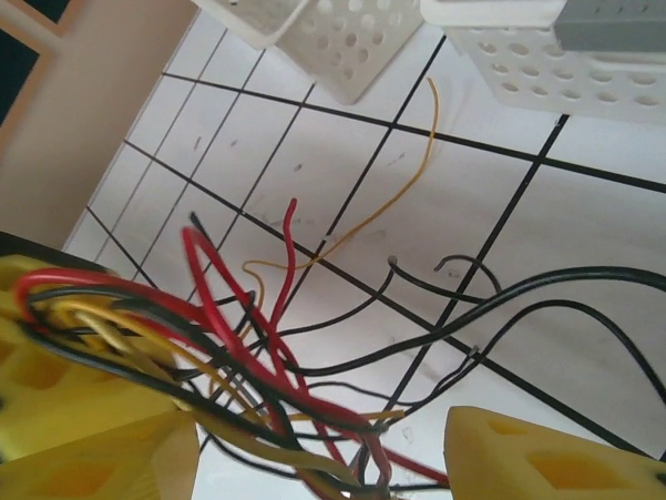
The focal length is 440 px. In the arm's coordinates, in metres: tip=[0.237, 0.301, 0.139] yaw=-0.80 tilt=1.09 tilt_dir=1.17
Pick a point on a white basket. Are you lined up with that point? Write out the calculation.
White basket: pixel (522, 61)
Where the gripper would land if lowered straight down: (502, 464)
Error right in the image ≈ 0.058 m
Error up in the image ≈ 0.154 m
Image right, in the arm's axes = (cos(yaw), sin(yaw)) = (cos(-0.80), sin(-0.80)) = (0.697, -0.717)
Image up, in the arm's axes = (-sin(yaw), cos(yaw)) = (0.717, 0.697)
Move = error right * image right + error up * image up = 0.058 * (0.697, -0.717) + 0.154 * (0.717, 0.697) = (0.151, 0.066) m
New position = tip + move = (0.237, 0.301) + (0.151, 0.066) = (0.388, 0.367) m
Distance to move = sqrt(0.151^2 + 0.066^2) = 0.165 m
Lined up (within 0.02 m)? 0.165 >= 0.02, so no
